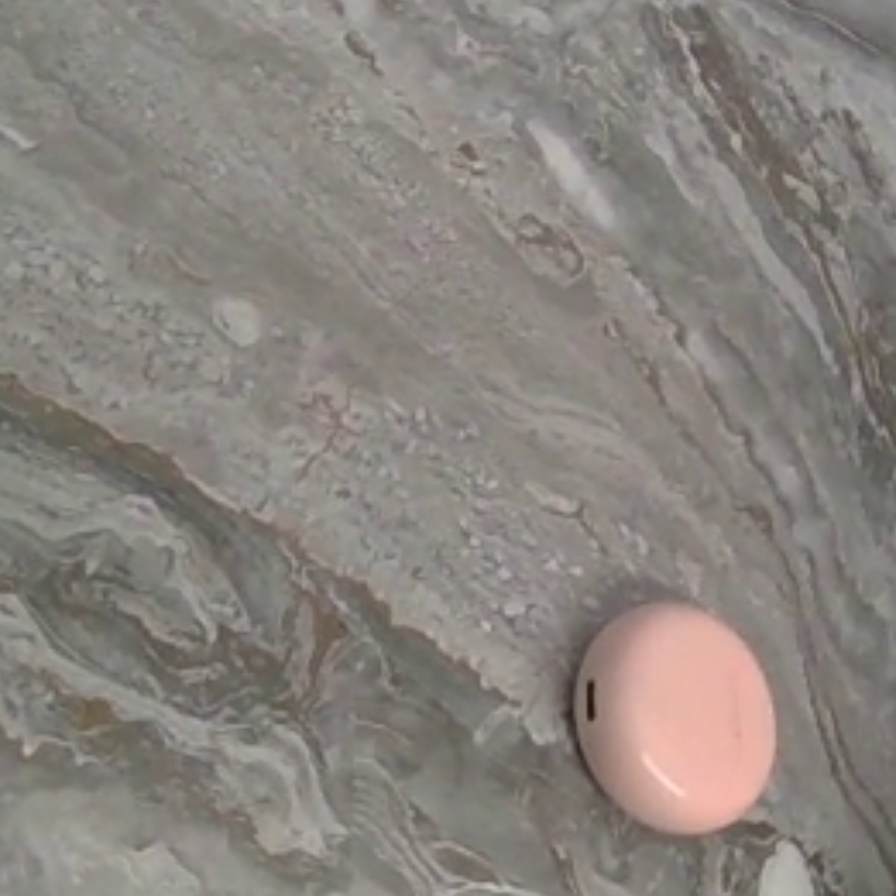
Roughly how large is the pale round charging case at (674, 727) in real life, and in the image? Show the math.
True size ≈ 4.8 cm
Opposite edges: (674, 602), (674, 832)
Apparent size = 832 - 602 = 230 px
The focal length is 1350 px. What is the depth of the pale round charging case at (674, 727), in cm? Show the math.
Distance = focal length · true size / apparent size = 1350 · 4.8 / 230 = 28.2 cm
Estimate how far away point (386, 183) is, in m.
0.300
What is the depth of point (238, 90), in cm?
28.3
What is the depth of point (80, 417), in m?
0.240
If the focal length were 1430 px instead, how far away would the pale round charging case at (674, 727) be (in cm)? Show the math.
Distance = focal length · true size / apparent size = 1430 · 4.8 / 230 = 29.8 cm
